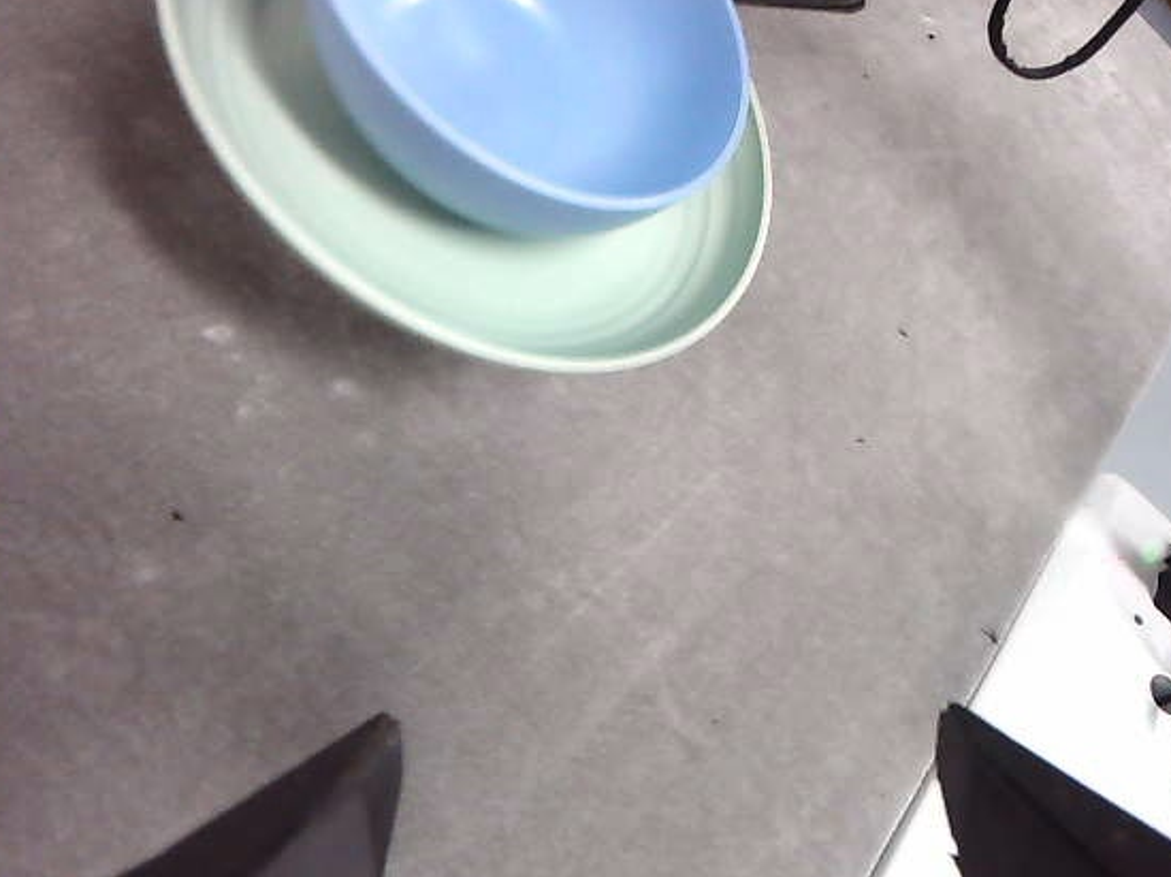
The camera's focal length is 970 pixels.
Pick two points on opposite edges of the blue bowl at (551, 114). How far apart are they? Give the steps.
Real size ≈ 13.5 cm
Edge pixels: (350, 114), (745, 114)
Apparent size = 745 - 350 = 395 px
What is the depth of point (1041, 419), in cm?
52.6
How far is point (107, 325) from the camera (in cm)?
31.5
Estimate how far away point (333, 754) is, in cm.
10.8
